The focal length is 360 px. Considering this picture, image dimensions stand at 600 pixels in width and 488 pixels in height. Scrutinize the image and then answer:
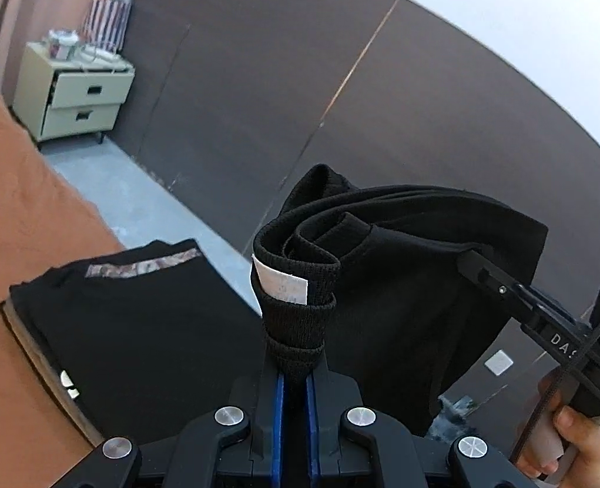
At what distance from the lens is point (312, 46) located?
40.33 inches

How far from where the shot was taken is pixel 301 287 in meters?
0.09

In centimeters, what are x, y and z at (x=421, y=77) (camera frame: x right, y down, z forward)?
(35.8, -48.7, 93.9)

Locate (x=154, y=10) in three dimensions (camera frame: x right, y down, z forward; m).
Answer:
(-0.594, -0.967, 1.183)

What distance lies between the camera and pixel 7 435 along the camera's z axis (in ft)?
0.81

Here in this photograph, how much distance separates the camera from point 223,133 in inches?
49.05

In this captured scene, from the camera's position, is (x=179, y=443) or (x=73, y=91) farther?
(x=73, y=91)

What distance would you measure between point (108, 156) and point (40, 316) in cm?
132.6

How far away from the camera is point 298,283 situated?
92 millimetres

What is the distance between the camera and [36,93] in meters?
1.04

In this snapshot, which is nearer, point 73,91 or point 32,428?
point 32,428

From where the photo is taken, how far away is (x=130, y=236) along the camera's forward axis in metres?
1.16

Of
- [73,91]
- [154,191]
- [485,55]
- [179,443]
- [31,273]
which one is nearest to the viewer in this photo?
[179,443]

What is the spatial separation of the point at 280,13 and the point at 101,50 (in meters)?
0.78

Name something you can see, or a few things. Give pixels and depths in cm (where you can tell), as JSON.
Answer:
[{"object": "cream nightstand", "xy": [74, 96], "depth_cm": 111.0}, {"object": "small black garment", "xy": [412, 290]}]

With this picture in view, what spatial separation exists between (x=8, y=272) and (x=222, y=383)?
1.137 feet

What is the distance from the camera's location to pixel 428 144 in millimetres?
998

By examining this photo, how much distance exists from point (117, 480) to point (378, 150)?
1.10m
